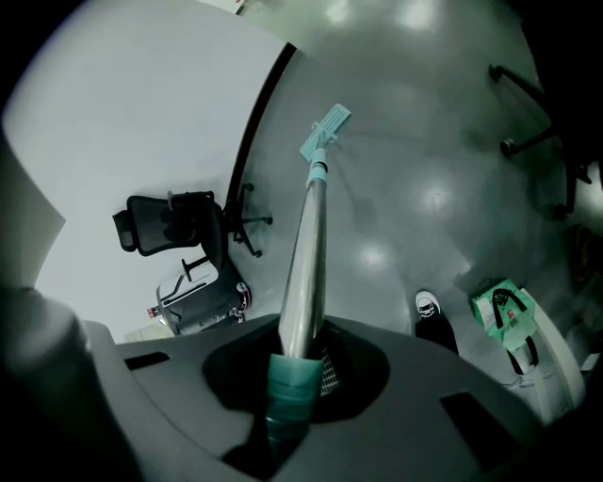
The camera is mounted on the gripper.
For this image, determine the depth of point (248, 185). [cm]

120.3 centimetres.

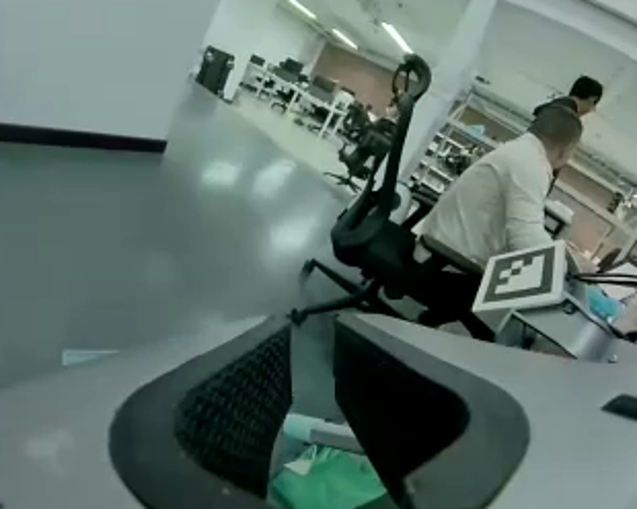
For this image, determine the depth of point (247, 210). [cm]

201.6 centimetres.

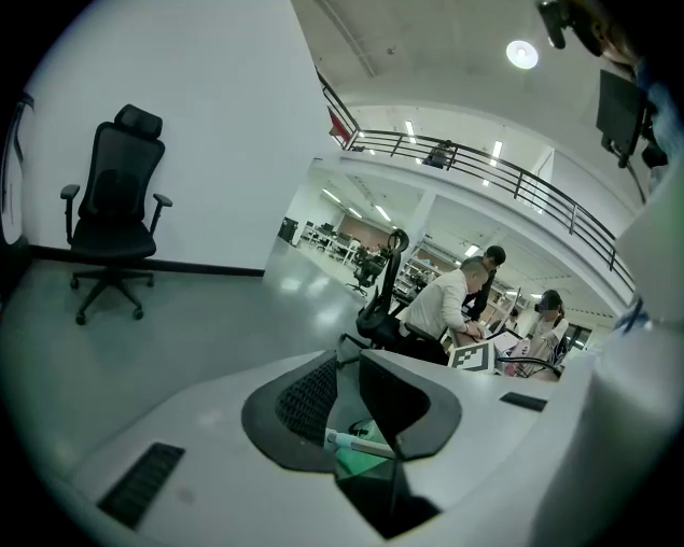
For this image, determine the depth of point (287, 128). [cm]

125.6 centimetres.

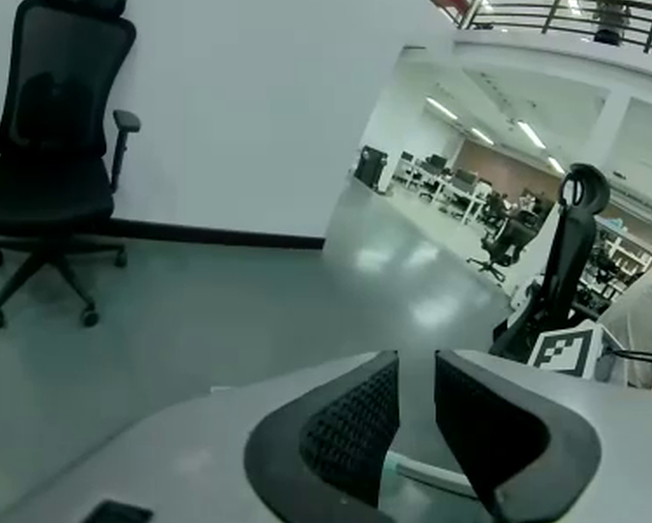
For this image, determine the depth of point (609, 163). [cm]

140.5 centimetres.

